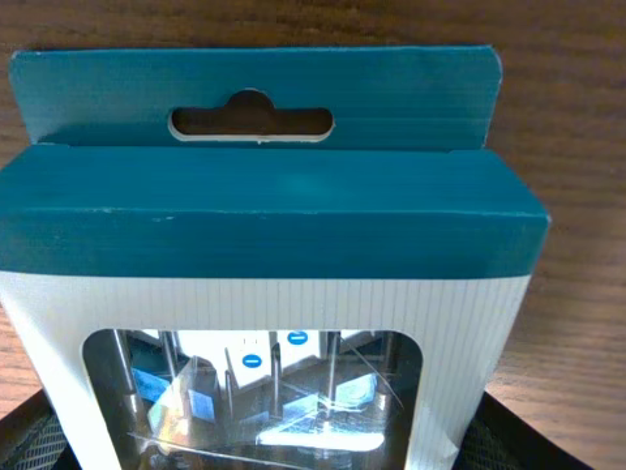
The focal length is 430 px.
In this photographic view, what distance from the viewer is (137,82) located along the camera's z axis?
0.193 feet

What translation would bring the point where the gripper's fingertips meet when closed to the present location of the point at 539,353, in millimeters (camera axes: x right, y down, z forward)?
(58, -8, 1)

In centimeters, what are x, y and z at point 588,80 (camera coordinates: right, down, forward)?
(4.2, -2.4, 6.8)

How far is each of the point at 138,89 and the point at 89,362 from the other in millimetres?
40

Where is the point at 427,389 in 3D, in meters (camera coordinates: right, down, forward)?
(0.017, 0.023, 0.065)

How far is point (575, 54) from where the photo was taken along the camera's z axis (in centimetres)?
6.6

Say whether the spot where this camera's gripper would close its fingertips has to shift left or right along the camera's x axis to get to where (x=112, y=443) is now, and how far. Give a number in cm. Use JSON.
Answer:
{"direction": "left", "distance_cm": 2.5}

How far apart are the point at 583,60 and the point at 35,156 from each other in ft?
0.269

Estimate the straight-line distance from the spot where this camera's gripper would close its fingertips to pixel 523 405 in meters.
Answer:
0.059

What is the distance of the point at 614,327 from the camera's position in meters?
0.092

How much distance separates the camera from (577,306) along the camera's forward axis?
0.089 metres

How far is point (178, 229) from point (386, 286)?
0.026 metres

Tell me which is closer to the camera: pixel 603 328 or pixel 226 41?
pixel 226 41

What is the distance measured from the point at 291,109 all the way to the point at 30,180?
0.038 metres

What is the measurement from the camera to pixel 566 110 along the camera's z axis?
0.070 m

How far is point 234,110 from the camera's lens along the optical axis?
0.065m

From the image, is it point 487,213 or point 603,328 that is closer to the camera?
point 487,213

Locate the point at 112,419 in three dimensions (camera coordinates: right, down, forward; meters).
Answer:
(-0.033, 0.030, 0.067)

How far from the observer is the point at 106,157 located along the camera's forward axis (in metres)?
0.058

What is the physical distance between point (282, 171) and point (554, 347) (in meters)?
0.075

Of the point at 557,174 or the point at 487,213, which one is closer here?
the point at 487,213

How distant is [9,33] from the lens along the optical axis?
0.061 m

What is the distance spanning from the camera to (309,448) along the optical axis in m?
0.076
